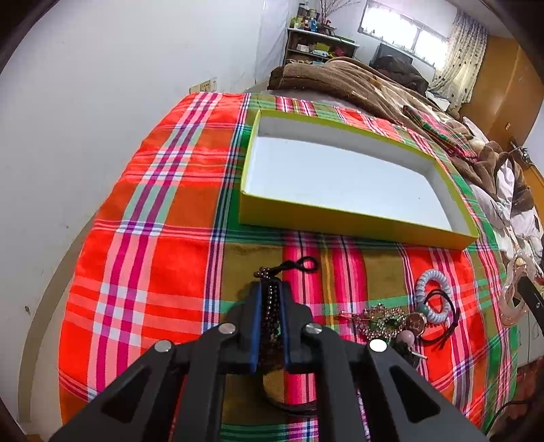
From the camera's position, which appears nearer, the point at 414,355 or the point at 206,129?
the point at 414,355

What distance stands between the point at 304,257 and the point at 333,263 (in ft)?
0.077

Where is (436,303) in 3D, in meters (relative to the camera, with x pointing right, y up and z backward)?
(0.159, -0.066, -0.142)

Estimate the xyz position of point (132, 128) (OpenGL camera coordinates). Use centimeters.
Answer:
(-54.9, 42.7, -63.3)

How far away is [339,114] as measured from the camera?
0.305m

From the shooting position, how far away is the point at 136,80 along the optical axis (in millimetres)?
510

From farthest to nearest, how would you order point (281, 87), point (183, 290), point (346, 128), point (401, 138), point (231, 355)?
point (281, 87), point (401, 138), point (346, 128), point (183, 290), point (231, 355)

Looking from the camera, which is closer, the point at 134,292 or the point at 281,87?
the point at 134,292

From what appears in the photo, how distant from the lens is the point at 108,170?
2.012 ft

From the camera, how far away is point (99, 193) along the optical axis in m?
0.603

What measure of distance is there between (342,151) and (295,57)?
2.266 meters

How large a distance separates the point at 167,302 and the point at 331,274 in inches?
4.62

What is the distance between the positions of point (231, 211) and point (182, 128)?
0.160 meters

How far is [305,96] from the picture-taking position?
397 millimetres

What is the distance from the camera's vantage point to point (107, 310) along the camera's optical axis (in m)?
0.108

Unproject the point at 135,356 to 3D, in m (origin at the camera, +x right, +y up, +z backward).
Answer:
(-0.085, -0.079, -0.097)

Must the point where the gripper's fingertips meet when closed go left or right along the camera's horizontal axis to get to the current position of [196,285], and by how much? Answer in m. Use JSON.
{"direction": "left", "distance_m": 0.048}

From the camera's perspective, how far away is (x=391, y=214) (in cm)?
19.0

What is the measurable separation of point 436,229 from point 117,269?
0.890 ft

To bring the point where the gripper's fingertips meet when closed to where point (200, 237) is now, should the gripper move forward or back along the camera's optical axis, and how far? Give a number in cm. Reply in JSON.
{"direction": "forward", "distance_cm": 2.1}

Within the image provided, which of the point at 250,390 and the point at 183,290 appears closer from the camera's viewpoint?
the point at 250,390

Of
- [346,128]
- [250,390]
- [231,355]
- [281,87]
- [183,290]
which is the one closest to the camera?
[231,355]

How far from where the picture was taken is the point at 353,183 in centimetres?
20.8

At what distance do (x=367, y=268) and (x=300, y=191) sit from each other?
3.55 inches

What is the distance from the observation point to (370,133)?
9.08 inches

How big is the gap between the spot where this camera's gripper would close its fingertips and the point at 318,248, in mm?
52

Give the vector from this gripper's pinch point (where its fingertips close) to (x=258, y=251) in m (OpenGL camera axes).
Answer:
(-0.007, 0.022, -0.020)
